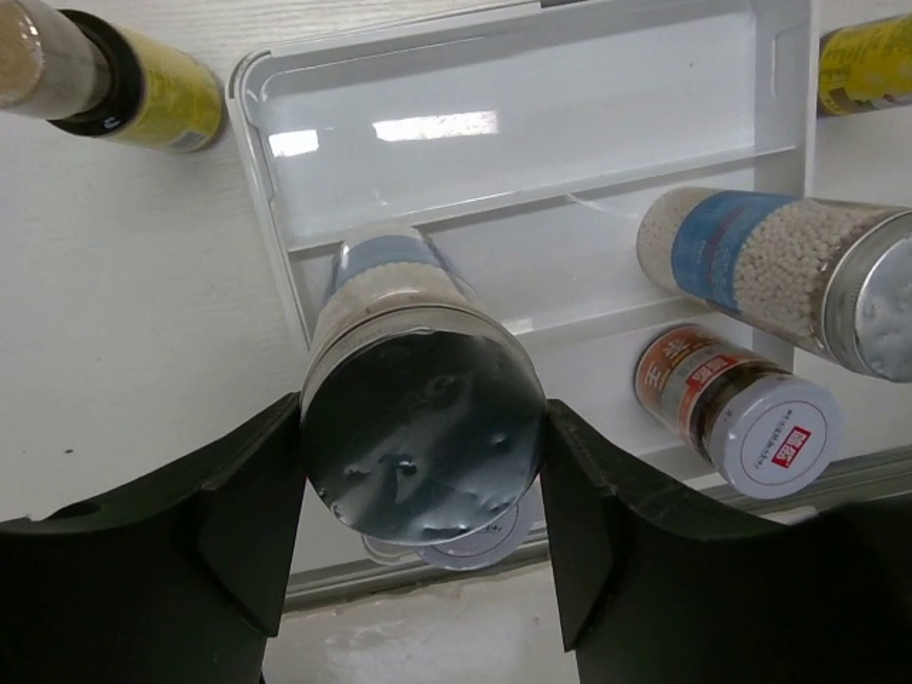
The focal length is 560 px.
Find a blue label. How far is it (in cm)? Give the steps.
Position in the image: (714, 234)
Edges: (696, 295), (748, 192)
Size in the image = √((748 − 696)² + (295 − 192)²) = 115 px
True size ≈ 5.2 cm
Depth = focal length × true size / size in the image = 560 × 5.2 / 115 = 25.3 cm
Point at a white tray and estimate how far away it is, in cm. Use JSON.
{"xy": [523, 128], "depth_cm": 28.8}
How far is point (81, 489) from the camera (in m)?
0.326
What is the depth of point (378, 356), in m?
0.123
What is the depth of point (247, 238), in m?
0.294
